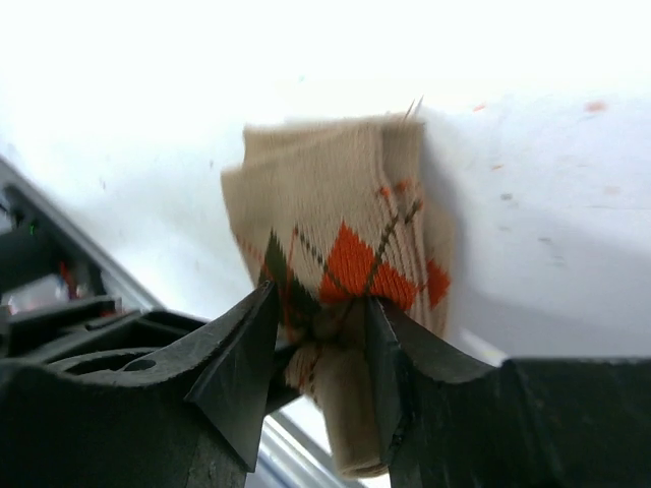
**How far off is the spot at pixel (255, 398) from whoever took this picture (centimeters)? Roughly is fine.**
11 cm.

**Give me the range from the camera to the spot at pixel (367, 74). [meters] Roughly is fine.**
0.13 m.

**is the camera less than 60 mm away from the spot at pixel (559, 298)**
No.

